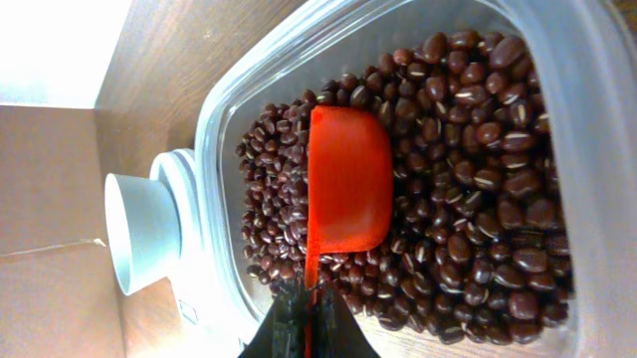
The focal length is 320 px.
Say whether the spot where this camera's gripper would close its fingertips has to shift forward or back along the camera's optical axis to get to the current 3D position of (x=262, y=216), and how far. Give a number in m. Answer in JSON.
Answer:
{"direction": "forward", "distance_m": 0.062}

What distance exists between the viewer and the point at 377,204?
104mm

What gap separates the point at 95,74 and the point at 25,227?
1.568 ft

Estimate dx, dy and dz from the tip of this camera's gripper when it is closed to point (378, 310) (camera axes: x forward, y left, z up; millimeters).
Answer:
(21, -23, -13)

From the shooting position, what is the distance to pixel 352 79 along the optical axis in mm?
118

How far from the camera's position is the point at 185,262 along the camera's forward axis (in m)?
0.315

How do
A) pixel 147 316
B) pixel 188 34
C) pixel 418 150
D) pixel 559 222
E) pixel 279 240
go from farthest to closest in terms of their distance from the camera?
pixel 147 316 > pixel 188 34 > pixel 279 240 > pixel 418 150 > pixel 559 222

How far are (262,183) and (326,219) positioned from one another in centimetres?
6.4

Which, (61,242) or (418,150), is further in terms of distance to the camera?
(61,242)

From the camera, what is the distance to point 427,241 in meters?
0.106

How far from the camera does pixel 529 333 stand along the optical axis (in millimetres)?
83

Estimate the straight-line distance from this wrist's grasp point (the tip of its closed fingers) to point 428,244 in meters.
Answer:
0.040

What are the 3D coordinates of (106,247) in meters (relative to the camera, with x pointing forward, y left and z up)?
(0.991, 0.646, -0.213)

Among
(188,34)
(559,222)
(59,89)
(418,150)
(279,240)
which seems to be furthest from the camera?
(59,89)

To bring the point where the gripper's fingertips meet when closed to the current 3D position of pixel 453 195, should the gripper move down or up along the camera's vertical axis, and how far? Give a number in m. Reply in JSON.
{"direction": "up", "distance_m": 0.030}

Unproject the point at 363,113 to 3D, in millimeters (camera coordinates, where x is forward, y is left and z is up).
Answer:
(113, -17, 23)

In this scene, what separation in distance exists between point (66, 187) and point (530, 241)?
3.850 ft

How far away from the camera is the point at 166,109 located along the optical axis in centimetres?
44.2

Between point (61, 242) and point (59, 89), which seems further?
point (61, 242)

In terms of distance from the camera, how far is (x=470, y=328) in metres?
0.094

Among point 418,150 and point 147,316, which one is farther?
point 147,316

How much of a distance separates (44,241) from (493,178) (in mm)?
1166

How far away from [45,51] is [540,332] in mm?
897

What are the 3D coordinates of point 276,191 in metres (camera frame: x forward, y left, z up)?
(0.149, 0.018, -0.006)

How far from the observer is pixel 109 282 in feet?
3.228

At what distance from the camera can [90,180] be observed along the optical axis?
3.236 ft

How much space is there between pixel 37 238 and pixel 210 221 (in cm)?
103.6
